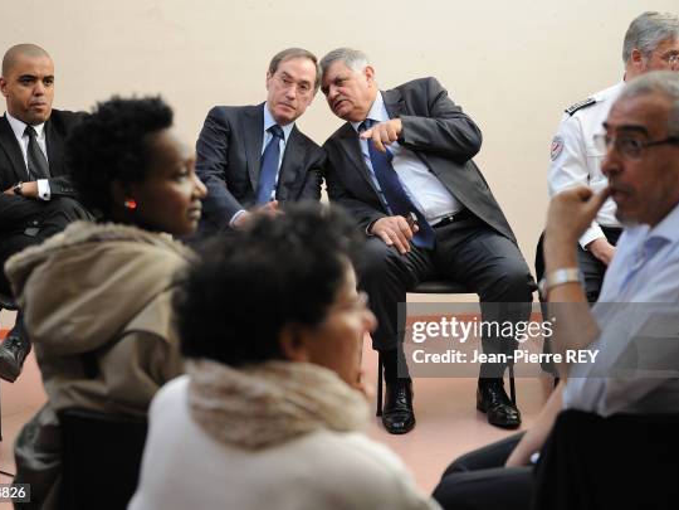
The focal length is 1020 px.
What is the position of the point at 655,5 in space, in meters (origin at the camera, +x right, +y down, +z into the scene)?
(1.82, -1.43, 5.87)

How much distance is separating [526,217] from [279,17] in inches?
71.3

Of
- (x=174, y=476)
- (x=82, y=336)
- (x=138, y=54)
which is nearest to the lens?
(x=174, y=476)

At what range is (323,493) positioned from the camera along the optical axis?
117 cm

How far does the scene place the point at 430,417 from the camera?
13.6 ft

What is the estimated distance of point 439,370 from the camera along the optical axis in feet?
15.7

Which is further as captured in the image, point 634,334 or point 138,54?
point 138,54

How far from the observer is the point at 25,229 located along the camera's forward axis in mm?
4103

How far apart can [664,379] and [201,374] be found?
947 mm

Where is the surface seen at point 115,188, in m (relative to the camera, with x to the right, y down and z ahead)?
(-0.45, -0.13, 2.01)

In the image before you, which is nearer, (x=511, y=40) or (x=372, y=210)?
(x=372, y=210)

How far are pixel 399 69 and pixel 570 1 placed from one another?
106 centimetres

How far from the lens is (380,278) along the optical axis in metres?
4.04

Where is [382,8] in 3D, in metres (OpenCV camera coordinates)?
(0.24, -1.37, 5.64)

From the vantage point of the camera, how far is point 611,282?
2.02 m

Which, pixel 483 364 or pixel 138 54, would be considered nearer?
pixel 483 364

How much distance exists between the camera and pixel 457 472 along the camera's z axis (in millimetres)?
2052

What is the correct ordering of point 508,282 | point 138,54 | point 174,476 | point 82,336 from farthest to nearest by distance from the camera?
point 138,54
point 508,282
point 82,336
point 174,476

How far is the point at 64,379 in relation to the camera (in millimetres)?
1809

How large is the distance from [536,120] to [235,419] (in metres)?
4.88

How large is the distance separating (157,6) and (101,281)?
397 cm

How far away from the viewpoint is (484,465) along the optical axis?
214 centimetres

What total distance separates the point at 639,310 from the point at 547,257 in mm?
212
